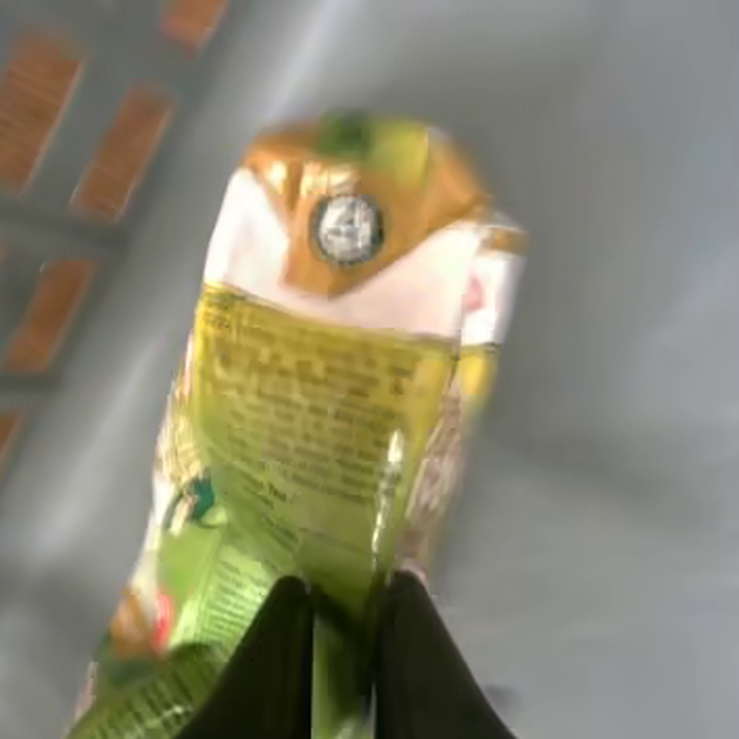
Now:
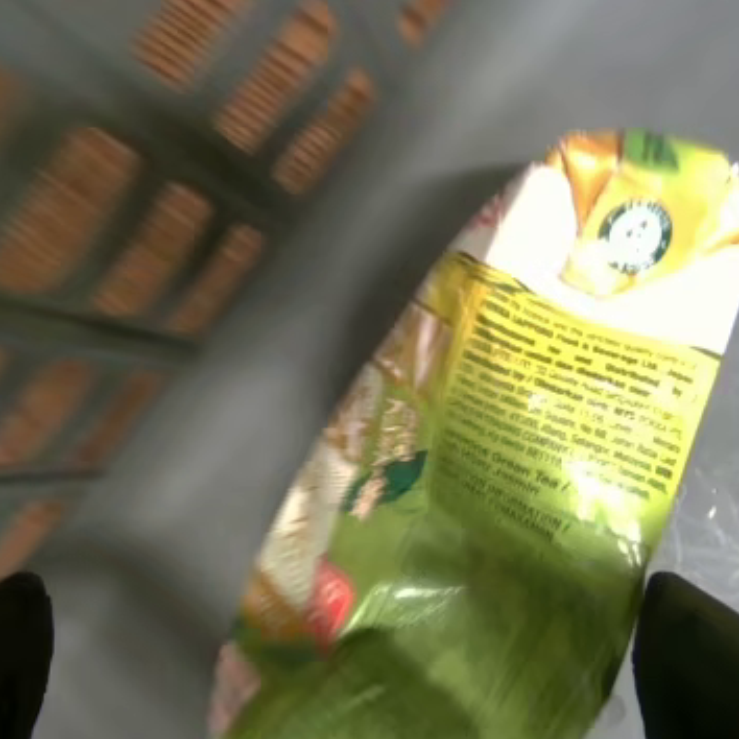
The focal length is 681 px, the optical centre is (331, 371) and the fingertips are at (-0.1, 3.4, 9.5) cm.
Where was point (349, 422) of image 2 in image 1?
[161, 443]
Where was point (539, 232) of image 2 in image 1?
[249, 240]
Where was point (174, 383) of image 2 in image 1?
[43, 414]
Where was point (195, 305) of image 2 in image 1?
[24, 344]
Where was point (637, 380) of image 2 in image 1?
[356, 381]
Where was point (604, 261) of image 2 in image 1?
[319, 259]
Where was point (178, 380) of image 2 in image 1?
[47, 412]
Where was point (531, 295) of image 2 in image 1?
[257, 301]
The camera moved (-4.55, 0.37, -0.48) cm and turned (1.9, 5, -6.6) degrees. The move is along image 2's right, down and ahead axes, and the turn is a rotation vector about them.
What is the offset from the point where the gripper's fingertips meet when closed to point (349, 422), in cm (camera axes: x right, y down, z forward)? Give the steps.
Same point in image 1: (161, 443)
Lens distortion: small
With the camera's turn undone = (161, 443) rotated by (-1.9, -5, 6.6) degrees = (87, 444)
Parallax in x = 87 - 349 = -262 px
Pixels from centre = 87 - 331 = -244 px
Depth = (focal length * move right - pixels from centre * move ahead) / parallax = (681 * (-4.55) - (-244) * (-0.48)) / (-262) = (-3098.55 - 117.12) / (-262) = -3215.67 / (-262) = 12.3 cm
Right of the camera = (x - centre x) * depth / focal length = (349 - 331) * 12.3 / 681 = 0.3 cm
Down from the camera = (y - centre y) * depth / focal length = (422 - 371) * 12.3 / 681 = 0.9 cm
Offset = (right, down, depth) - fingertips = (0.3, 0.9, 12.3) - (-0.1, 3.4, 9.5) = (0.4, -2.5, 2.8) cm
Between the fingers? no
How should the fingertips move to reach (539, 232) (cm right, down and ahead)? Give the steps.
Same point in image 1: (249, 240)
Lens distortion: small
With the camera's turn undone = (249, 240) rotated by (-1.9, -5, 6.6) degrees = (203, 250)
Parallax in x = 203 - 539 = -336 px
Pixels from centre = 203 - 331 = -128 px
Depth = (focal length * move right - pixels from centre * move ahead) / parallax = (681 * (-4.55) - (-128) * (-0.48)) / (-336) = (-3098.55 - 61.44) / (-336) = -3159.99 / (-336) = 9.4 cm
Right of the camera = (x - centre x) * depth / focal length = (539 - 331) * 9.4 / 681 = 2.9 cm
Down from the camera = (y - centre y) * depth / focal length = (232 - 371) * 9.4 / 681 = -1.9 cm
Offset = (right, down, depth) - fingertips = (2.9, -1.9, 9.4) - (-0.1, 3.4, 9.5) = (3.0, -5.3, -0.1) cm
Between the fingers? no
